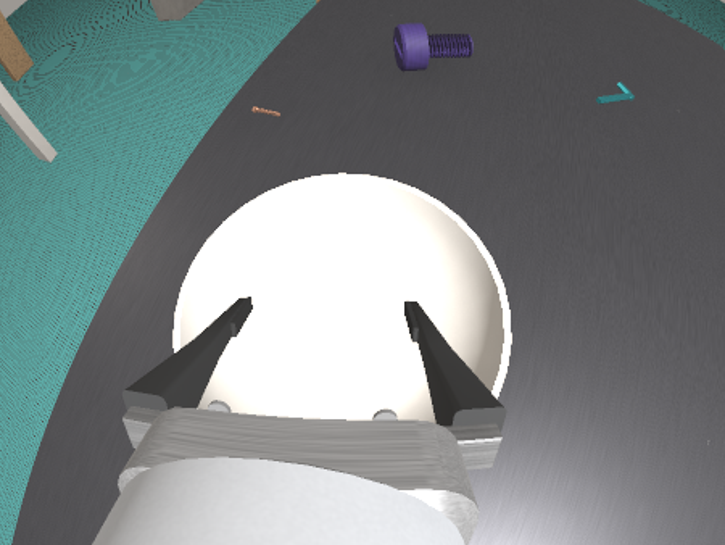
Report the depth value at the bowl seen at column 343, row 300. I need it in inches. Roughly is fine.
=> Maybe 8 in.
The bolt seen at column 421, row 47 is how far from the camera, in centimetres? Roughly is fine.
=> I'd say 24 cm.
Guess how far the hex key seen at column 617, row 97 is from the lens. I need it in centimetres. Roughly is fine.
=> It's about 26 cm away.
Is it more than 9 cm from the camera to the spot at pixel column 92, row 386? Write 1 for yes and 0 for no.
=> 1
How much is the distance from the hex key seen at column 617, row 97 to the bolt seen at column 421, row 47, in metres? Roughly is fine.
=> It comes to 0.18 m.
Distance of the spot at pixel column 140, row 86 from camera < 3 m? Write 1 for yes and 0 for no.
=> 1
